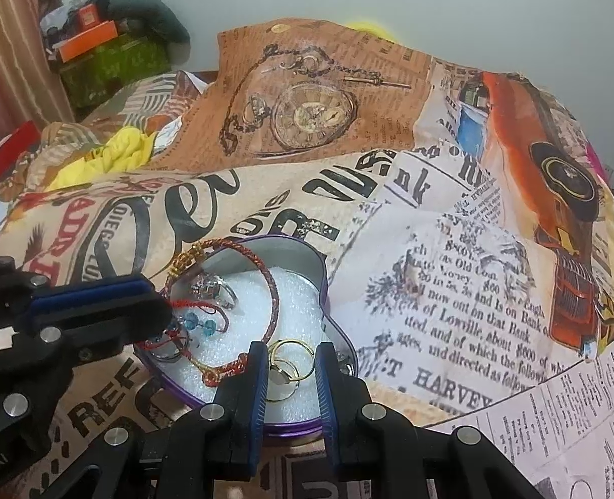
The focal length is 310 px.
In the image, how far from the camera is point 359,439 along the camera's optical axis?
0.068 meters

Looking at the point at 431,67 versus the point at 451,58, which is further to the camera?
the point at 451,58

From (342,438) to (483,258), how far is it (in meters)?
0.166

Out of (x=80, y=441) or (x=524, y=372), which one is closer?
(x=80, y=441)

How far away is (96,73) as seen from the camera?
102.0cm

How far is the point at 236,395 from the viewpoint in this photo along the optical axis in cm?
8.4

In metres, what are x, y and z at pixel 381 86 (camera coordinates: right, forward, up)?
(0.115, 0.417, 0.249)

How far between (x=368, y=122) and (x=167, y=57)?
5.063 feet

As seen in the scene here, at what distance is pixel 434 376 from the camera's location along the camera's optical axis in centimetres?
13.9

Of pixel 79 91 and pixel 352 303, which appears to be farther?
pixel 79 91

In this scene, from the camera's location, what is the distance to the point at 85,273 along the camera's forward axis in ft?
0.631

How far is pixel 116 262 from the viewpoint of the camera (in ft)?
0.662

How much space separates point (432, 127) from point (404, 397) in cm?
33.3

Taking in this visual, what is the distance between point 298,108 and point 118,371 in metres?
0.414

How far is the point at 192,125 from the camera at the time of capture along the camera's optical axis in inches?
19.30

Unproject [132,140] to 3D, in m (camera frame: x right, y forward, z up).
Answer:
(-0.314, 0.481, 0.208)

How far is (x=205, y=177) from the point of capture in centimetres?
25.9
